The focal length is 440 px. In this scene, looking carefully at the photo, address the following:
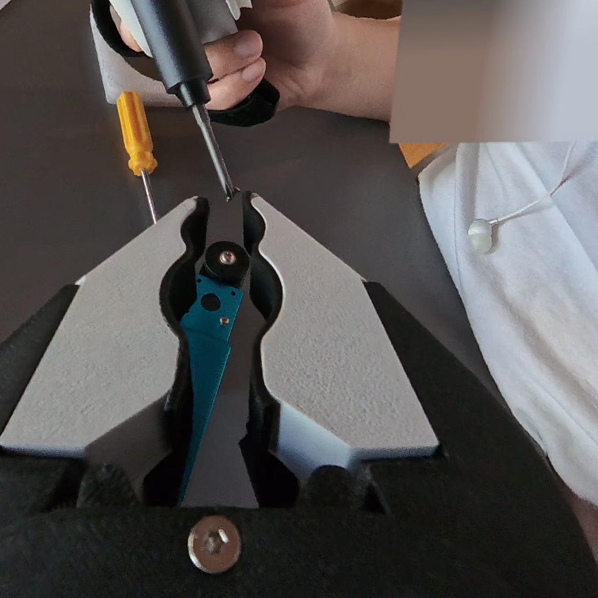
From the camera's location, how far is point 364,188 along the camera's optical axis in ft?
1.057

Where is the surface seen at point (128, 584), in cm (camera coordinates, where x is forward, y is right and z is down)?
(4.9, -1.9, 3.0)

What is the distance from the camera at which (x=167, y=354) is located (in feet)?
0.255

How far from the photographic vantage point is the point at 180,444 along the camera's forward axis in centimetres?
8.1

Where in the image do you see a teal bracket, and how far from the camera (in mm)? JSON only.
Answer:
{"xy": [206, 338], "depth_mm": 162}

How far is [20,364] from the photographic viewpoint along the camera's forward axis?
0.072 m

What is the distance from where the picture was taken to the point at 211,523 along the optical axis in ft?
0.182

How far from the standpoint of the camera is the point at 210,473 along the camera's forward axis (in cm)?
19.1

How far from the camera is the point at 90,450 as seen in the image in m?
0.063

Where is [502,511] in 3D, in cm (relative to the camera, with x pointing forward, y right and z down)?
(6.6, 2.5, 2.6)

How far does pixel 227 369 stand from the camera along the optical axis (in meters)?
0.216

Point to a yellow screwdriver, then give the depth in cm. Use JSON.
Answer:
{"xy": [136, 132], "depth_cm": 25.0}
